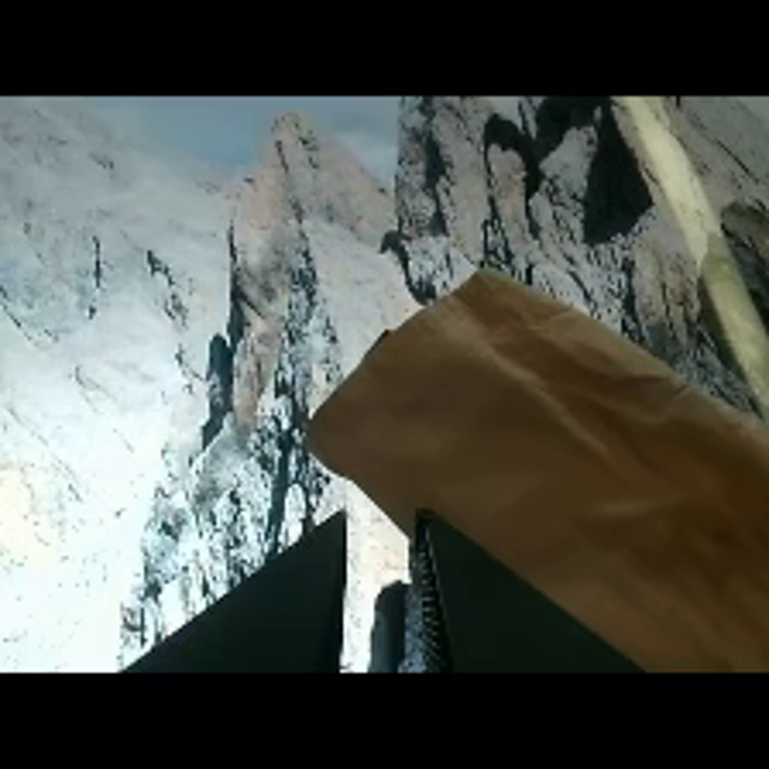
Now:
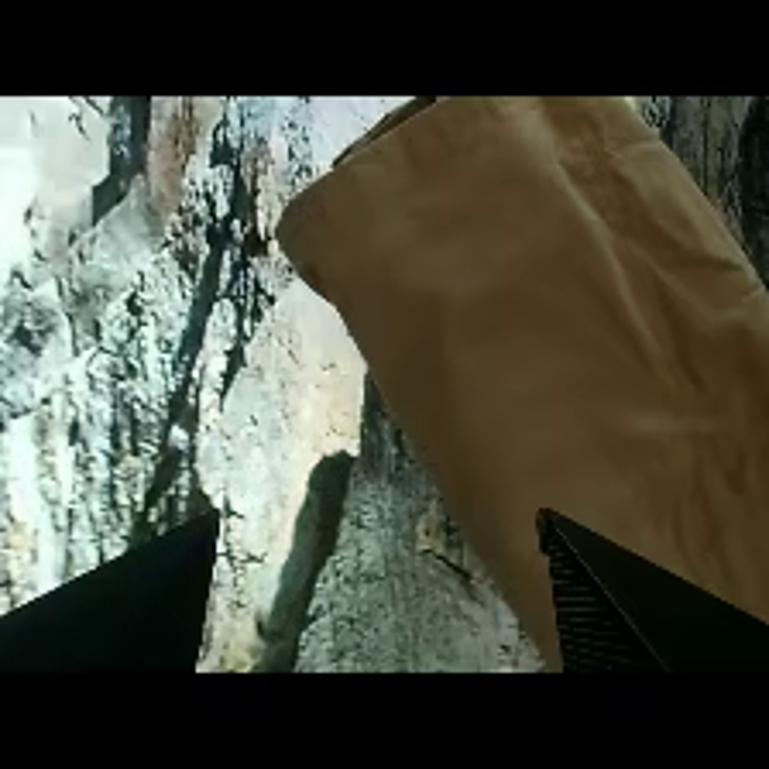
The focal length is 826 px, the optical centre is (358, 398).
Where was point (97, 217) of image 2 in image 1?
[205, 446]
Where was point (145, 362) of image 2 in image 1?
[246, 535]
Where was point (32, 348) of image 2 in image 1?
[173, 536]
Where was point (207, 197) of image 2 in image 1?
[275, 418]
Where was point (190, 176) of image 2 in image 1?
[261, 407]
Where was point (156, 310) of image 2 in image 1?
[249, 499]
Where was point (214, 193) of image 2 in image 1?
[279, 415]
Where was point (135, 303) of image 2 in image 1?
[235, 497]
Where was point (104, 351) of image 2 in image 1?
[218, 531]
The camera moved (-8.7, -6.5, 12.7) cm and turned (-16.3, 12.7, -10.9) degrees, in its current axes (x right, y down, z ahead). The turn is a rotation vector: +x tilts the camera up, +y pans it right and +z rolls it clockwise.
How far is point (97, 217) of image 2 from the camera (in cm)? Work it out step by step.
Same point in image 1: (205, 446)
Lens distortion: small
Without the rotation = (205, 446) rotated by (16.3, -12.7, 10.9) degrees = (13, 151)
Shift in x = 13 - 97 = -84 px
Pixels from centre = 13 - 358 = -345 px
Depth = (focal length * move right - pixels from centre * move ahead) / shift = (826 * (-8.7) - (-345) * 12.7) / (-84) = (-7186.2 - (-4381.5)) / (-84) = -2804.7 / (-84) = 33.4 cm
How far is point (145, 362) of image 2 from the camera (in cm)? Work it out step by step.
Same point in image 1: (246, 535)
Lens distortion: small
Without the rotation = (246, 535) rotated by (16.3, -12.7, 10.9) degrees = (48, 256)
Shift in y = 256 - 362 = -106 px
Pixels from centre = 256 - 398 = -142 px
Depth = (focal length * move down - pixels from centre * move ahead) / shift = (826 * (-6.5) - (-142) * 12.7) / (-106) = (-5369 - (-1803.4)) / (-106) = -3565.6 / (-106) = 33.6 cm
